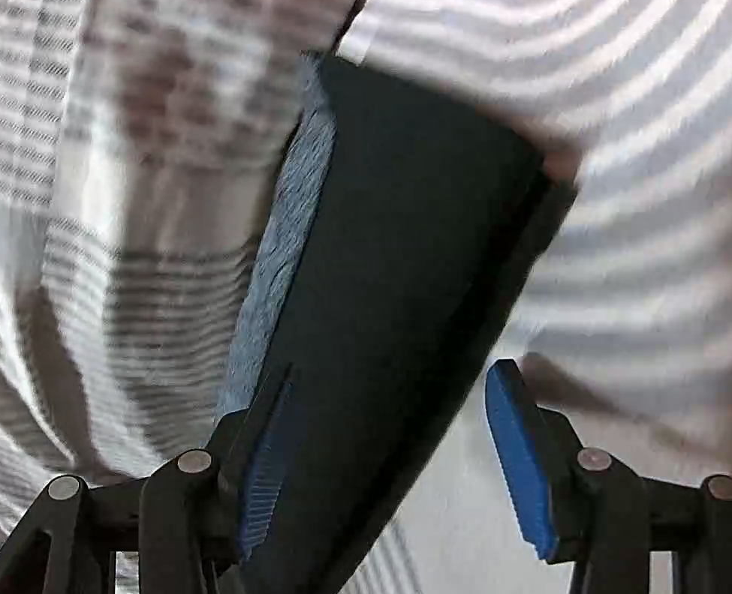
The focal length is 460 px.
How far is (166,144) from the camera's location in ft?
0.717

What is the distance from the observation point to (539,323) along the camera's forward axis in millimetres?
124

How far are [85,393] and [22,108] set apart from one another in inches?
9.11

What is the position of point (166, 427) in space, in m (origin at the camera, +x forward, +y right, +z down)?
(0.377, -0.180, 0.120)

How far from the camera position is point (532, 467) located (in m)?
0.079

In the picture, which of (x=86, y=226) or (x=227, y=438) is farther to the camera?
(x=86, y=226)

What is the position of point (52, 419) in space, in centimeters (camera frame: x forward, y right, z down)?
(33.0, -27.8, 11.6)

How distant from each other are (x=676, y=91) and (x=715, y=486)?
3.41 inches

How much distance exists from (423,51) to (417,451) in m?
0.158

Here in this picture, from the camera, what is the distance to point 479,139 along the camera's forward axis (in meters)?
0.122

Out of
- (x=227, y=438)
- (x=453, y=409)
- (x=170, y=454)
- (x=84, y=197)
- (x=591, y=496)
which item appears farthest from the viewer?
(x=170, y=454)

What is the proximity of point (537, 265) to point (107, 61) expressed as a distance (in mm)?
216

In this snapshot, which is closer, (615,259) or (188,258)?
(615,259)

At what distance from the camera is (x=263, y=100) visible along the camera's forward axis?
9.05 inches

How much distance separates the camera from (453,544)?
0.151 metres

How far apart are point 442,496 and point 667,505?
10.3cm

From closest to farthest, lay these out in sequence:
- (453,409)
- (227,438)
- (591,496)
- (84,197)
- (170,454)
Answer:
(591,496)
(227,438)
(453,409)
(84,197)
(170,454)

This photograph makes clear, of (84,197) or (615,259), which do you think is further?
(84,197)

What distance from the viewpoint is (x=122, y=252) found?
0.245 meters

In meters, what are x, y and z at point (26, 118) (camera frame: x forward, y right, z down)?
(0.191, -0.192, -0.091)

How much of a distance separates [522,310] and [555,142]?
0.163ft

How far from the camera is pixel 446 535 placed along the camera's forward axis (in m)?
0.155

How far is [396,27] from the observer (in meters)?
0.187
